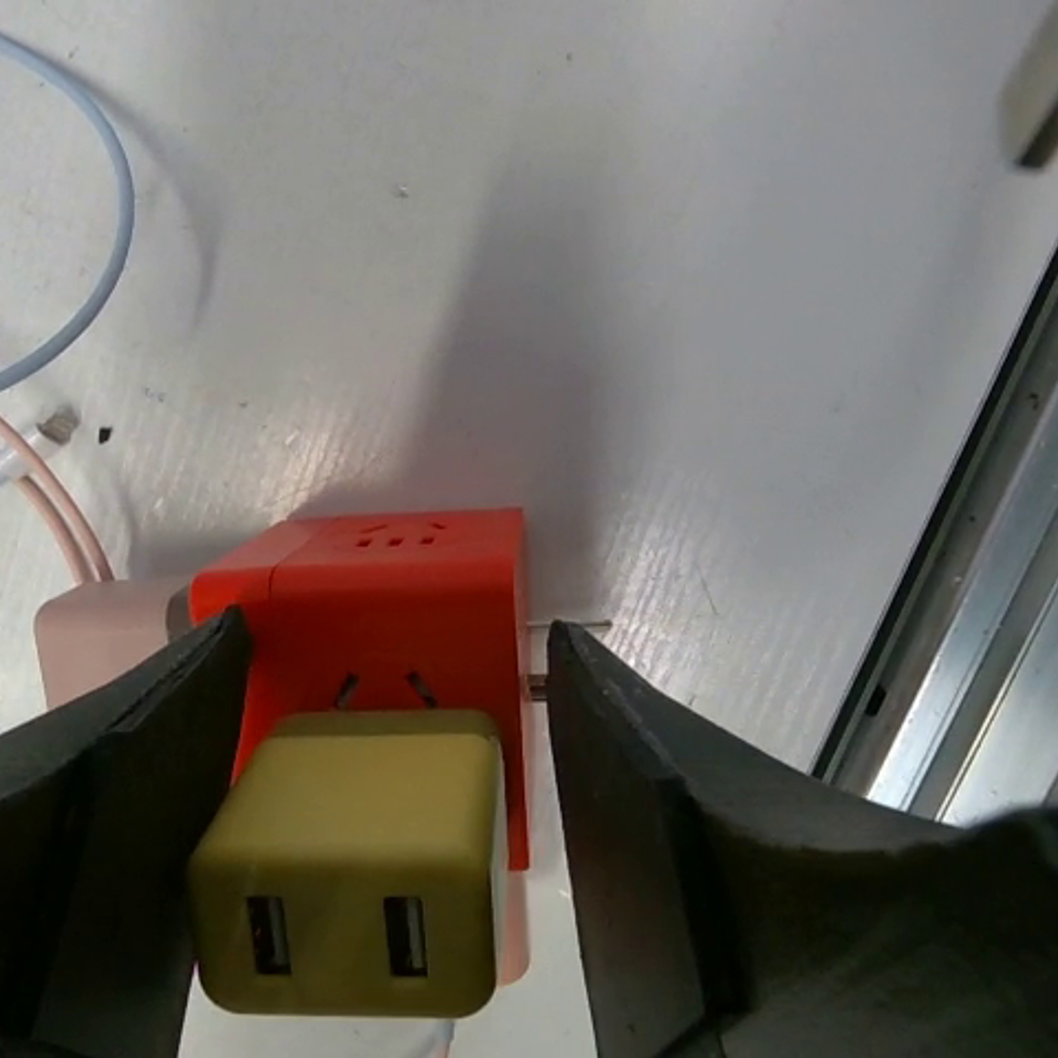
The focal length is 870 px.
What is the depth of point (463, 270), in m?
0.194
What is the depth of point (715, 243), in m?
0.188
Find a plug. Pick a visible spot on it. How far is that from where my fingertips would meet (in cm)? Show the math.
Where the fingertips would meet: pixel (396, 637), depth: about 14.9 cm
Plug: pixel (349, 871), depth: about 10.4 cm
Ahead = object depth - fingertip depth = 10.4 - 14.9 = -4.5 cm
Right of the fingertips: about -0.4 cm
Down from the fingertips: about 2.3 cm
Total distance = sqrt(ahead^2 + right^2 + down^2) = sqrt((-4.5)^2 + (-0.4)^2 + 2.3^2) = 5.1 cm
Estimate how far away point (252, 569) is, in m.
0.151
